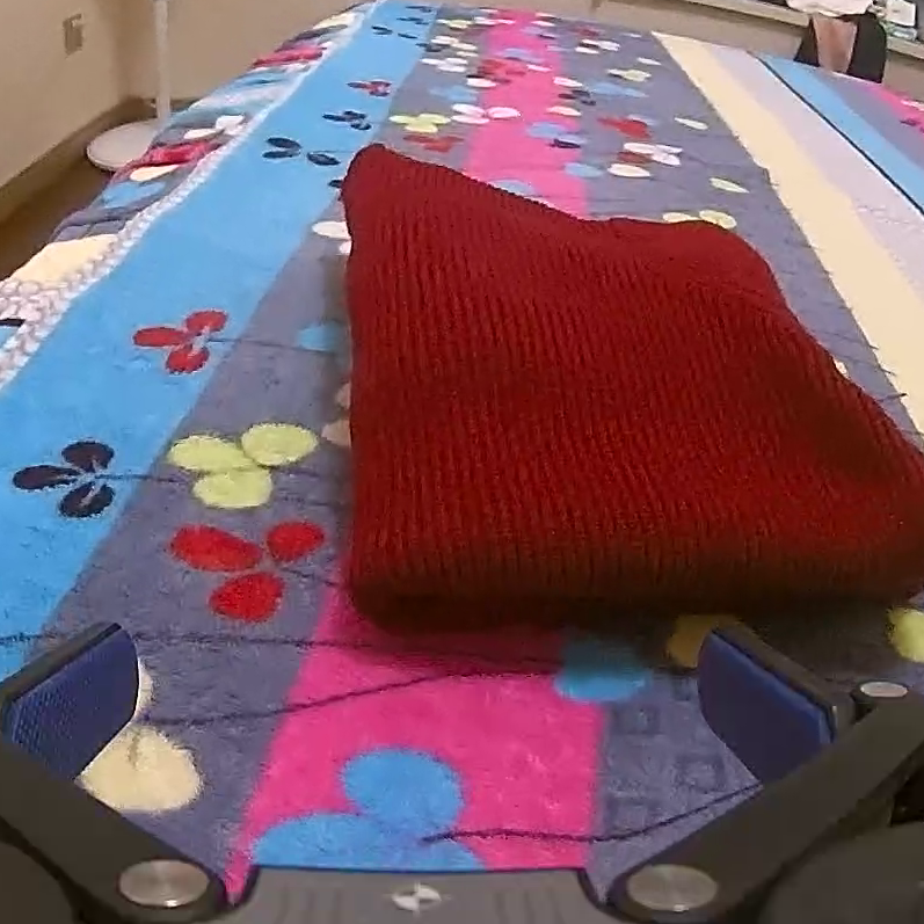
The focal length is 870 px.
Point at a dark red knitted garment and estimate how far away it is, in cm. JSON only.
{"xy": [598, 415], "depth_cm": 35.7}
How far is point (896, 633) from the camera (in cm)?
35.0
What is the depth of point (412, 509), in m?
0.33
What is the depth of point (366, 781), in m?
0.28
